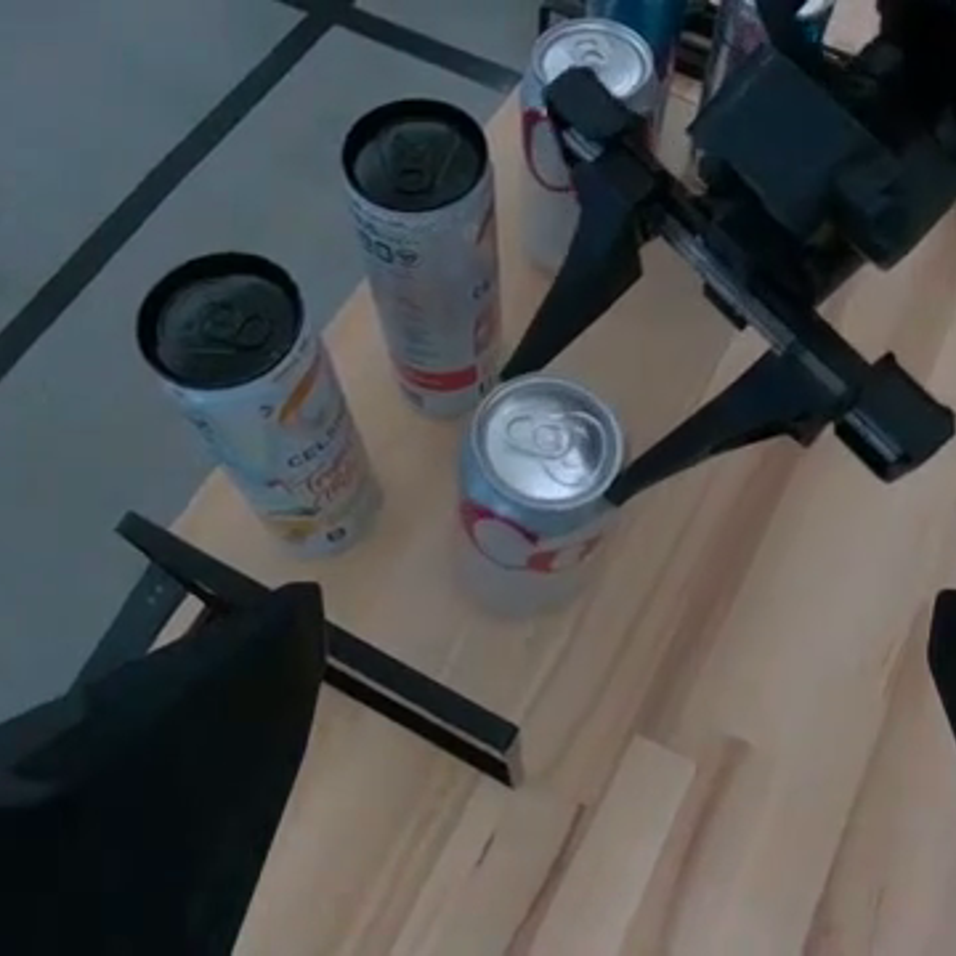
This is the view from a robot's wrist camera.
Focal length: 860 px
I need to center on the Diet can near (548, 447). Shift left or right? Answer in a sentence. To reach the Diet can near (548, 447), the hand has to go left.
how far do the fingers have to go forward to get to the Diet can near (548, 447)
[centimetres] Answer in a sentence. Along the tool axis, the Diet can near (548, 447) sits beyond the tool tip by 18.8 cm.
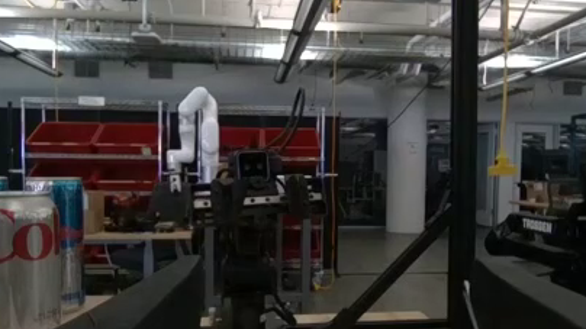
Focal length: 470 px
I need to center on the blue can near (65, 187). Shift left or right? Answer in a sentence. To reach the blue can near (65, 187), the hand has to go left.
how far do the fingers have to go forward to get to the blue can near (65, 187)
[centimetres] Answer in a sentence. Along the tool axis, the blue can near (65, 187) sits beyond the tool tip by 34.0 cm.
